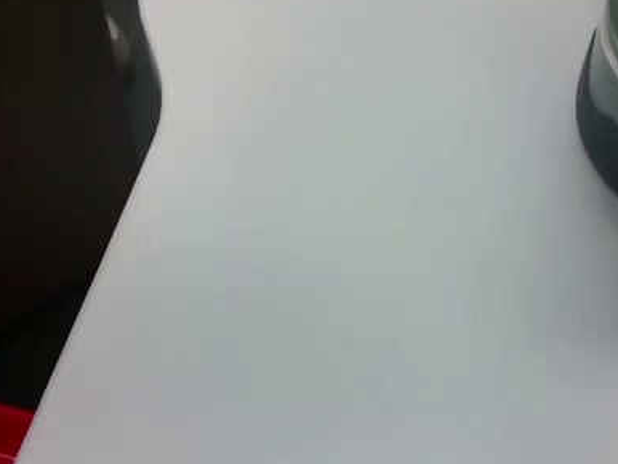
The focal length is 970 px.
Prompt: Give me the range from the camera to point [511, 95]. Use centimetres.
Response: 27.2 cm or so.

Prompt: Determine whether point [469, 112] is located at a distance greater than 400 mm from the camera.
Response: No

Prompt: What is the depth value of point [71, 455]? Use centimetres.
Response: Approximately 21.9 cm.

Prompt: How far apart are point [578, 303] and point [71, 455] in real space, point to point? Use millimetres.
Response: Just about 126 mm.

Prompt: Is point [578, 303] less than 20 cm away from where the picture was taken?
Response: No

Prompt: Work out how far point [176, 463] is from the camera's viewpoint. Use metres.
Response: The depth is 0.217 m.

